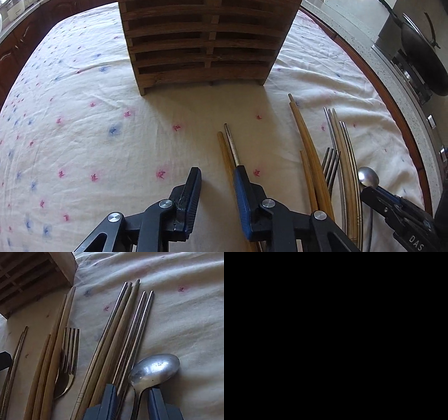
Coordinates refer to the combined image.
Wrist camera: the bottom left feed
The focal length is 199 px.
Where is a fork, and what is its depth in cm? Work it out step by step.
Position in the image: (68, 356)
Opposite edges: (62, 395), (74, 327)
Size in pixels = √((74 - 62)² + (395 - 327)²) = 69 px
Actual size ≈ 5.9 cm
Depth = focal length · actual size / size in pixels = 199 · 5.9 / 69 = 17.0 cm
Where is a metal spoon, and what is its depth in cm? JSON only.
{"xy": [153, 367], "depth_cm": 12.7}
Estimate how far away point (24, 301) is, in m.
0.26
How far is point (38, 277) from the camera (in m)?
0.24
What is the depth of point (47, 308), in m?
0.24
